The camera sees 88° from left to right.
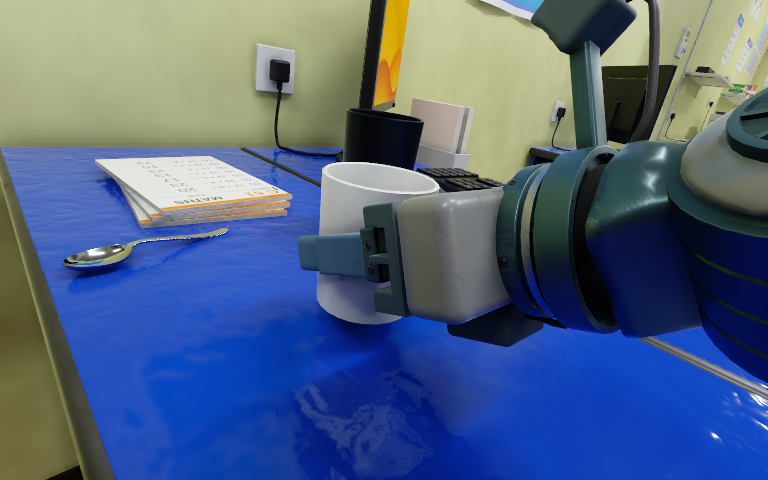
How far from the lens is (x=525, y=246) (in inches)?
5.54

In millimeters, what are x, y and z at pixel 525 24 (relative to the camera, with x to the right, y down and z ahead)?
(473, -720, 1325)

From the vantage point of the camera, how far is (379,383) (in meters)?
0.230

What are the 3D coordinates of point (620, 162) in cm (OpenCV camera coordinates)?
(7.6, -2.5, 12.8)

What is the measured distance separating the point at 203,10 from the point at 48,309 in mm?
611

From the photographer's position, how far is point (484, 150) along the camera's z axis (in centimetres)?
143.3

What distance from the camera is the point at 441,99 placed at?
1171mm

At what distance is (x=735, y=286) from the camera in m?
0.099

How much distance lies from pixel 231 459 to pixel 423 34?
42.40 inches

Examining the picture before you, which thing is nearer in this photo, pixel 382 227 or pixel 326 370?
pixel 382 227

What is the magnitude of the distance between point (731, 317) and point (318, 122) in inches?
34.87

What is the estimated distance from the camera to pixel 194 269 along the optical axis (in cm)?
31.9

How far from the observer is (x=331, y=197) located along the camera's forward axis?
0.734 ft

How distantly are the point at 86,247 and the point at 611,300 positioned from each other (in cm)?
37.5

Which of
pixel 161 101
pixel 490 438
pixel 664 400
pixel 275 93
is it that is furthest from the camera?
pixel 275 93

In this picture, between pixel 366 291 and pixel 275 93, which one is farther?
pixel 275 93

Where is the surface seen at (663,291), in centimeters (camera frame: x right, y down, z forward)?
(8.8, 1.6, 12.5)

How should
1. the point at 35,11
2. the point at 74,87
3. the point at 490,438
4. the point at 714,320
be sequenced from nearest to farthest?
the point at 714,320
the point at 490,438
the point at 35,11
the point at 74,87

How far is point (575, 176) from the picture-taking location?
130 mm

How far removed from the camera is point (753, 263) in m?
0.090

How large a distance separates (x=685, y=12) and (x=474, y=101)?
2.149 m

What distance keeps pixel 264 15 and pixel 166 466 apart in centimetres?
78.4

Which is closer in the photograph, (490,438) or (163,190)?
(490,438)
